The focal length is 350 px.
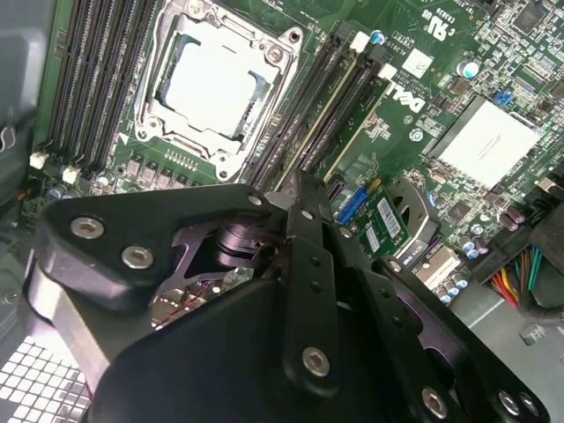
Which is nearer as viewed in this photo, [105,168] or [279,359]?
[279,359]

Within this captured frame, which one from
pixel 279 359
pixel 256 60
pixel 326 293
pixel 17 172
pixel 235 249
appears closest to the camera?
pixel 279 359

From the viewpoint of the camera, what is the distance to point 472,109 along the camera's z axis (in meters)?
0.198

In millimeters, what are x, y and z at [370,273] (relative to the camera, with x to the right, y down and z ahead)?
(27, 20, 105)

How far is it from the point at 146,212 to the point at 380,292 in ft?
0.217

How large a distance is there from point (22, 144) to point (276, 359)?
0.771 ft

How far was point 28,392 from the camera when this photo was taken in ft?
0.607

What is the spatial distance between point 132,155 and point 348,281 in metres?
0.176

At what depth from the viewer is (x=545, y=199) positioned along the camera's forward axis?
0.744 ft

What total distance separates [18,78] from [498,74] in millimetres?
269

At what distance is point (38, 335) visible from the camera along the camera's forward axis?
8.0 centimetres

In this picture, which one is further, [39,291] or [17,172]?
[17,172]

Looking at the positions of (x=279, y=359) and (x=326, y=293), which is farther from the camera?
(x=326, y=293)

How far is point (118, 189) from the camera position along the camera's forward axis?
0.791 ft

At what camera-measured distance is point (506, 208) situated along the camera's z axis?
0.779ft

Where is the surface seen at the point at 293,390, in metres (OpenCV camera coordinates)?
(0.002, 0.032, 0.060)

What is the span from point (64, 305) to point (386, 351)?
68mm

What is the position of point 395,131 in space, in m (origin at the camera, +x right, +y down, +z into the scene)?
(0.070, -0.047, 0.213)

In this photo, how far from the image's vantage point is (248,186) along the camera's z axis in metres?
0.125

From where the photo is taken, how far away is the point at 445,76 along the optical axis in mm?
196

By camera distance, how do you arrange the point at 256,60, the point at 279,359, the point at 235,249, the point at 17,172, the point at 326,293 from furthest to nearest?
the point at 17,172 > the point at 256,60 > the point at 235,249 > the point at 326,293 > the point at 279,359

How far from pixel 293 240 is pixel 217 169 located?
0.137 metres

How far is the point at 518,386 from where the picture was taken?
9.0 cm
